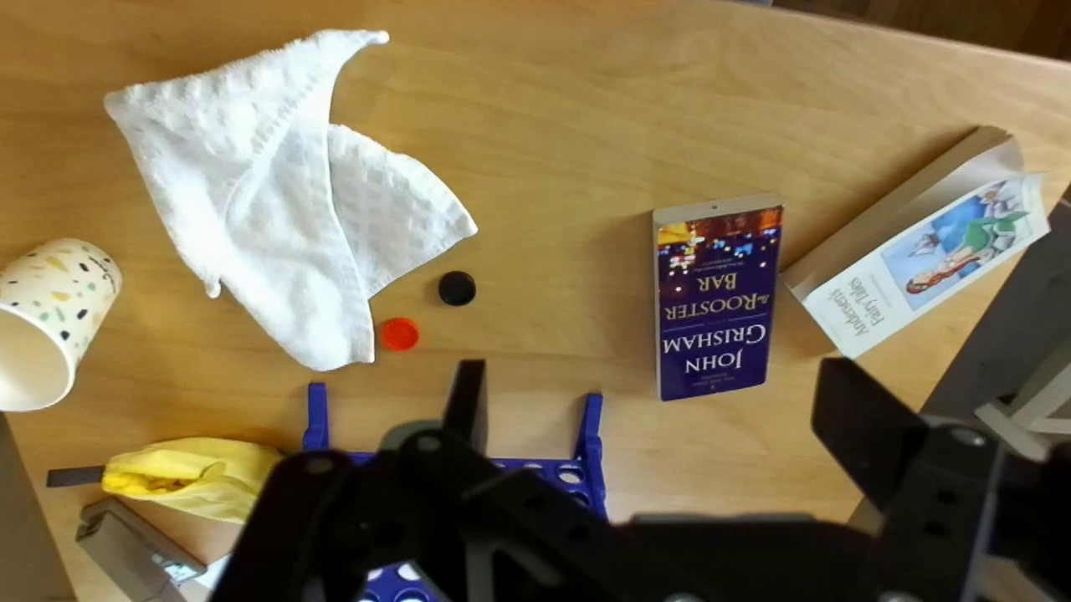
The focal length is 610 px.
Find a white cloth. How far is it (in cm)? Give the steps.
Position in the image: (259, 184)
Opposite edges: (180, 255), (400, 153)
Apparent size = √((400 - 180)² + (255 - 153)²) = 242 px
Physical size ≈ 17.4 cm
Depth = focal length · physical size / apparent size = 610 · 17.4 / 242 = 43.9 cm
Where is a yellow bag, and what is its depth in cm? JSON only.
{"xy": [197, 477], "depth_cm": 55.9}
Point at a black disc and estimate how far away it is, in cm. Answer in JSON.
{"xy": [456, 287], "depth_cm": 51.9}
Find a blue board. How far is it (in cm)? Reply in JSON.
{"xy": [592, 446], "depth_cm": 59.8}
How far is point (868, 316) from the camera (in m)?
0.552
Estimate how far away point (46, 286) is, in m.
0.407
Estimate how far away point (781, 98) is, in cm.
46.4
